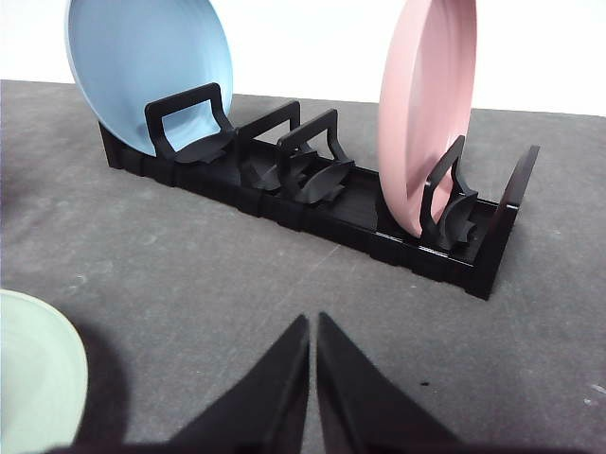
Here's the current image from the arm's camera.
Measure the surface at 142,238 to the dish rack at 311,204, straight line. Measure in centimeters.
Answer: 14.7
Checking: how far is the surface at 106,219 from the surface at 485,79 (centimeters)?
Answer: 57.3
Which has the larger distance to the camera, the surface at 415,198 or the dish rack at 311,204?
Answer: dish rack at 311,204
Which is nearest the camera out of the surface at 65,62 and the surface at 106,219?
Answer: surface at 106,219
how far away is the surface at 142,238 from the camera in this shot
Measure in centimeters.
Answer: 36.0
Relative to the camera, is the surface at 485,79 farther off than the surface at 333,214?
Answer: Yes
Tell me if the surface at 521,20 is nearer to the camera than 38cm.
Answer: No
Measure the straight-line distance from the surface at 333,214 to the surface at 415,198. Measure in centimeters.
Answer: 9.0
